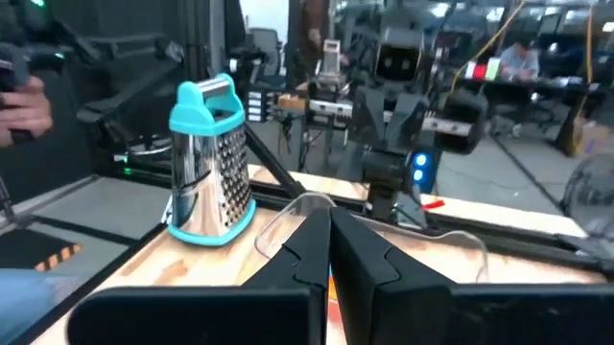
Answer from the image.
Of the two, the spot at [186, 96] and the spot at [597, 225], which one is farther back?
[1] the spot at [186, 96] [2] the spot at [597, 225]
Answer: 2
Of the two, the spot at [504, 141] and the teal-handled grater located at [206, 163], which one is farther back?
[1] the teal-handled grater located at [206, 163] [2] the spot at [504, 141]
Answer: 2
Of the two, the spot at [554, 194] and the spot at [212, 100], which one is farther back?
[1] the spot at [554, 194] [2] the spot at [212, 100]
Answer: 1
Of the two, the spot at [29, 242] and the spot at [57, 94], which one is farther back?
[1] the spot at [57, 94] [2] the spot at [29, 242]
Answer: 1
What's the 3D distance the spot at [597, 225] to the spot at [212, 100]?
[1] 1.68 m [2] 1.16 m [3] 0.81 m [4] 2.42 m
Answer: 4
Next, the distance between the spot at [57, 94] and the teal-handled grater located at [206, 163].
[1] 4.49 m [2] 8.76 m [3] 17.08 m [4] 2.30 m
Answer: 4
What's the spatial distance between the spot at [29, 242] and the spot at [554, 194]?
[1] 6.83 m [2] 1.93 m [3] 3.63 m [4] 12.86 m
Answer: 3
